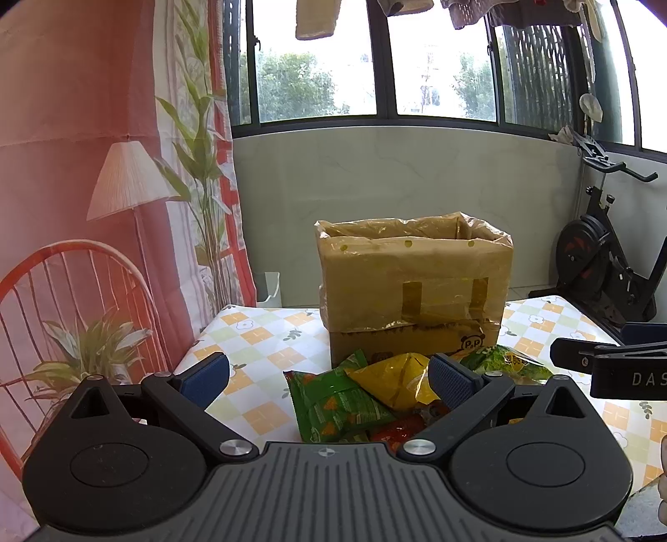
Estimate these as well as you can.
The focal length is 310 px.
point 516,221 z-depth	1.62 m
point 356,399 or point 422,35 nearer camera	Point 356,399
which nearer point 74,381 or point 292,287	Point 74,381
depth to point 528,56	1.36 m
